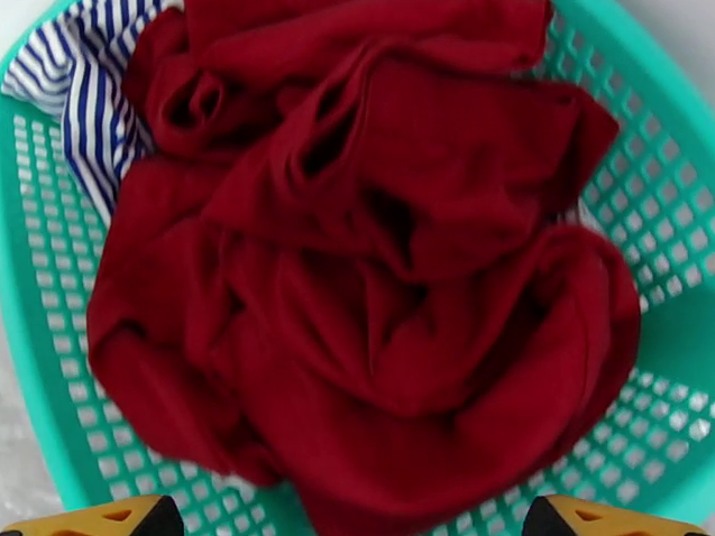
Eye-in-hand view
### For someone behind the camera facing the same way, is the striped shirt at (74, 72) on their left-hand side?
yes

### Would the teal basket at (675, 285) mostly fit inside a crop of the image's right half?
yes

